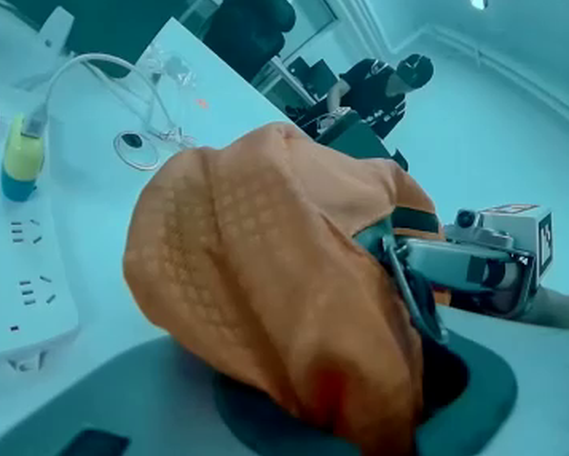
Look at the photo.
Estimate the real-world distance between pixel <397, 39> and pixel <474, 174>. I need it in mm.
2259 mm
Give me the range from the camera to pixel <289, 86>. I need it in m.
2.792 m
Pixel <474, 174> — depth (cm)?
178.5 cm
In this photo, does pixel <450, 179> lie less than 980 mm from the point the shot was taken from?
nope
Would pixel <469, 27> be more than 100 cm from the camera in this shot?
yep
